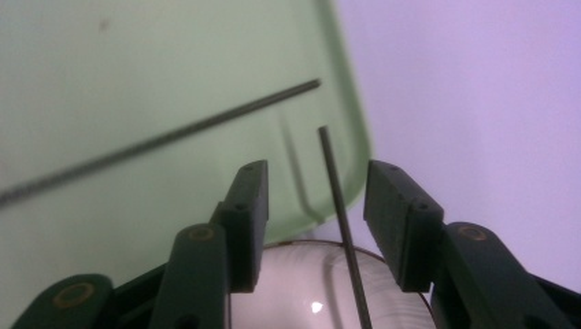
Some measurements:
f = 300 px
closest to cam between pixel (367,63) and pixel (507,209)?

Pixel (367,63)

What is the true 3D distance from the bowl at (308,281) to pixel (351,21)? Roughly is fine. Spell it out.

Fifteen centimetres

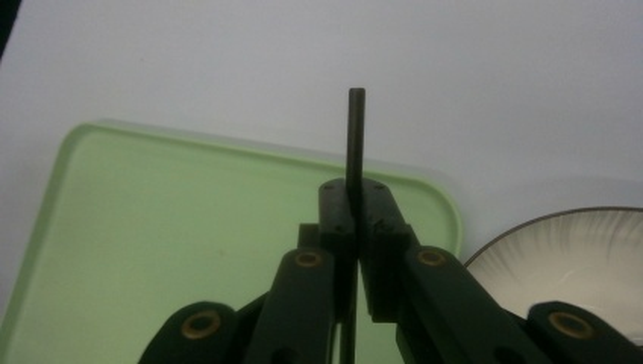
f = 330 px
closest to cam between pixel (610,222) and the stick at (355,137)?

The stick at (355,137)

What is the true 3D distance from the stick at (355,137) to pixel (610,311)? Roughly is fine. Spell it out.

Sixteen centimetres

